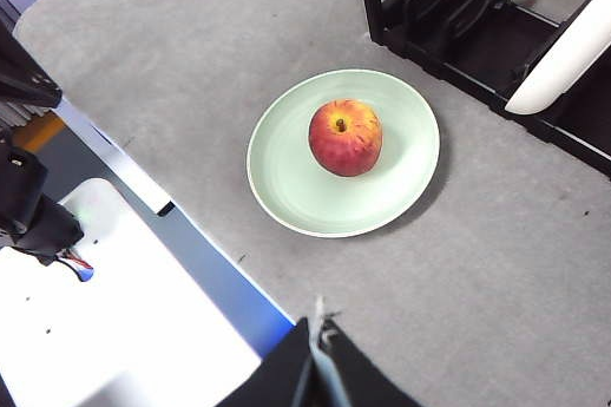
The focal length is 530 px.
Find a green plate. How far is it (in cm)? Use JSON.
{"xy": [314, 201], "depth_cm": 54.9}
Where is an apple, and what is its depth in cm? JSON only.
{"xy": [346, 126], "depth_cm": 50.6}
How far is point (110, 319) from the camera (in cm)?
54.3
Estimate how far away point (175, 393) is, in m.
0.498
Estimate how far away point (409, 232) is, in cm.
51.8
